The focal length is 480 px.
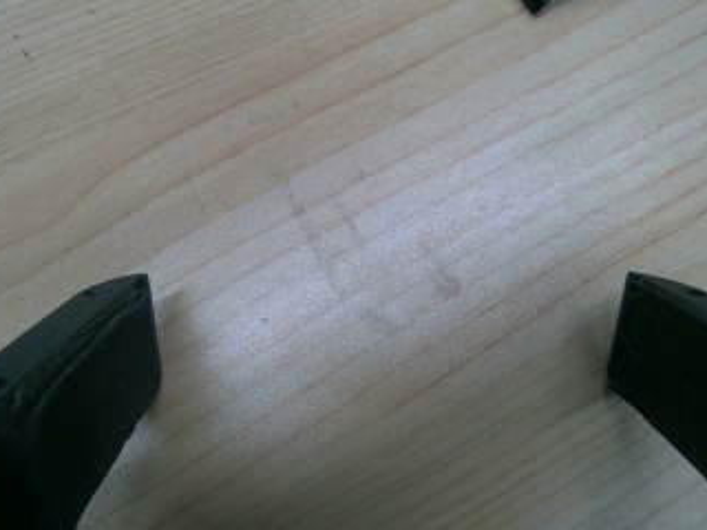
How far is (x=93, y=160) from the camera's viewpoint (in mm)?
110

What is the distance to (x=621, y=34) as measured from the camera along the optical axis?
0.122 meters

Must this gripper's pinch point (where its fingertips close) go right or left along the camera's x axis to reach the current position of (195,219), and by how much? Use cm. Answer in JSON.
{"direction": "left", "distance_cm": 4.1}

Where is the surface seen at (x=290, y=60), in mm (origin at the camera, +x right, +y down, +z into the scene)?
(-16, -50, 118)

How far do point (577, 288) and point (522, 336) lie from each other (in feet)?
0.055

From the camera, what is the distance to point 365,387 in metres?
0.101

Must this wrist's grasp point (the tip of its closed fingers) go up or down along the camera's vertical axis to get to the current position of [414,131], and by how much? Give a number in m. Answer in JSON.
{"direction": "up", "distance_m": 0.039}

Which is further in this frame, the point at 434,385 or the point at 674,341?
the point at 434,385

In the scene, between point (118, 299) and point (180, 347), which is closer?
point (118, 299)

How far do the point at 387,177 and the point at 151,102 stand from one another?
0.060m

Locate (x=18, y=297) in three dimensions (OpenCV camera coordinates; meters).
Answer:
(-0.074, 0.007, 0.103)

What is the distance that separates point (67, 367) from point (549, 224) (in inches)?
3.84

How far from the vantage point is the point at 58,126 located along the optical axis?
0.367ft

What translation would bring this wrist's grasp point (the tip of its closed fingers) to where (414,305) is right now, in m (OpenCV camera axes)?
(0.008, 0.001, -0.009)

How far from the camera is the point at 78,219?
10.7 centimetres

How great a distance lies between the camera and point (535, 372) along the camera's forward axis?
10.2cm

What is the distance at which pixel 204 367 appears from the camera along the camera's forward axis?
0.101m

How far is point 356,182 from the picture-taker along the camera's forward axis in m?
0.111

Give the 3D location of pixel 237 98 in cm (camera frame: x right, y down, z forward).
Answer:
(-2.8, -4.0, 11.5)

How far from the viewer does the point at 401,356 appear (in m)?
0.102

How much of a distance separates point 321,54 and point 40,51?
0.231 ft

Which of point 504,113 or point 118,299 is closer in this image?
point 118,299

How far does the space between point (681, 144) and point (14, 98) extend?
161mm

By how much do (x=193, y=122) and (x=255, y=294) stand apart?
4.5cm

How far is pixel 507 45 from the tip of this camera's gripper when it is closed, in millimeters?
71
